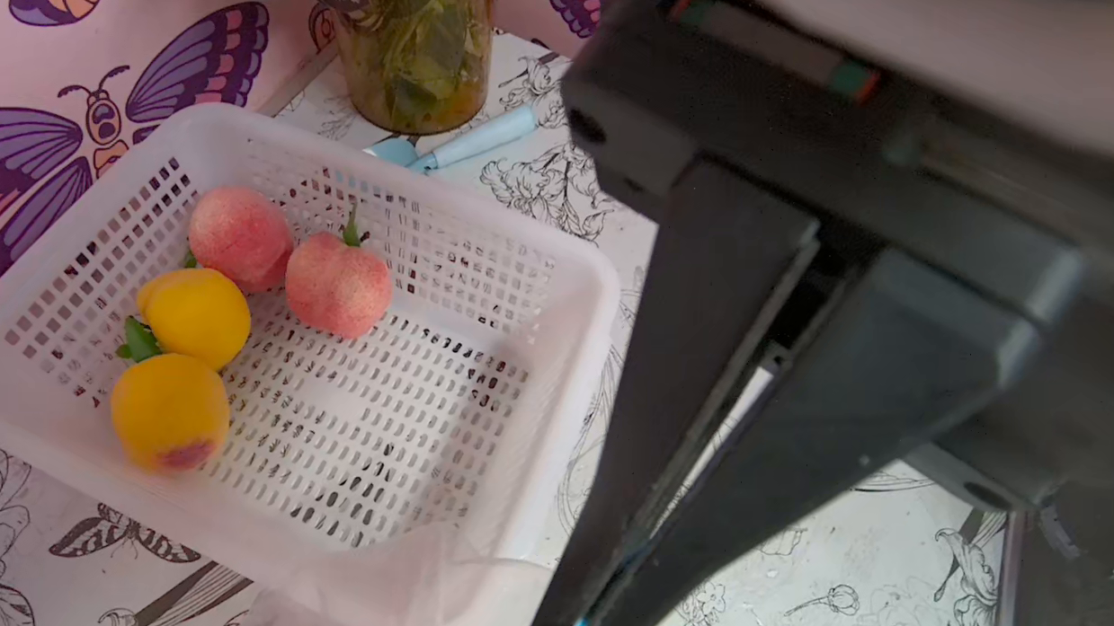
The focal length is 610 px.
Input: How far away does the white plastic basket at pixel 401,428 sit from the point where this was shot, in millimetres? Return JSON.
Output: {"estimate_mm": 454}
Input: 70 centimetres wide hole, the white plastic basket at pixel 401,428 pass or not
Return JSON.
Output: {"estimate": true}
